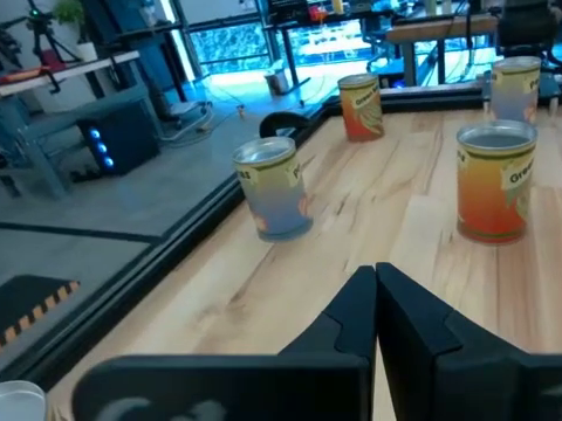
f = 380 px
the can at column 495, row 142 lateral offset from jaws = right: 0.124 m
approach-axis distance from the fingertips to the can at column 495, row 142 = 0.227 m
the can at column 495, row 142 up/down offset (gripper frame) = up: 0.003 m
